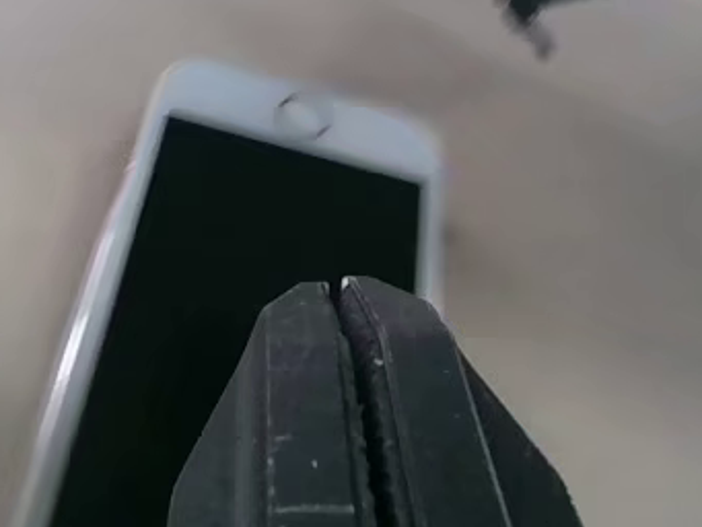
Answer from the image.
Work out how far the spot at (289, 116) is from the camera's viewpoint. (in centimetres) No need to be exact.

16cm

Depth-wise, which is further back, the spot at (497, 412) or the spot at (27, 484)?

The spot at (27, 484)

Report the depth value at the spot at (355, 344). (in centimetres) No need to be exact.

8cm

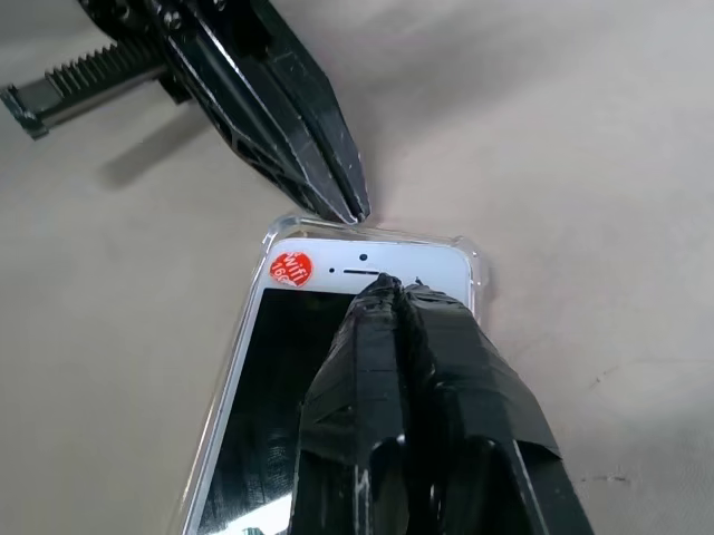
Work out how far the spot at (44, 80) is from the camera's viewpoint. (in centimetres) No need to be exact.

11cm

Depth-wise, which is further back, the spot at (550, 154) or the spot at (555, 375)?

The spot at (550, 154)

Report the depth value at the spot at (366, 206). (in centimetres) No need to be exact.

12cm

